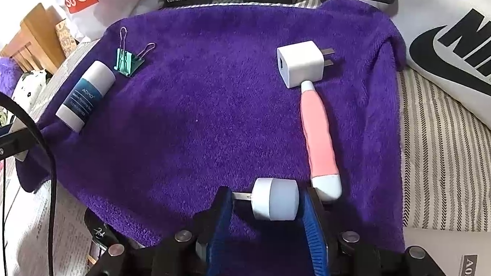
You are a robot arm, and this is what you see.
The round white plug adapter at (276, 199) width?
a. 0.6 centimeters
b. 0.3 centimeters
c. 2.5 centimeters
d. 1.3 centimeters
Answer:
c.
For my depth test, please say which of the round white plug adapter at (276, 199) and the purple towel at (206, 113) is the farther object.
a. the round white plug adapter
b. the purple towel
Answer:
b.
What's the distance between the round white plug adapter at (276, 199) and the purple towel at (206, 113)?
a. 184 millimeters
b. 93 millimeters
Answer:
b.
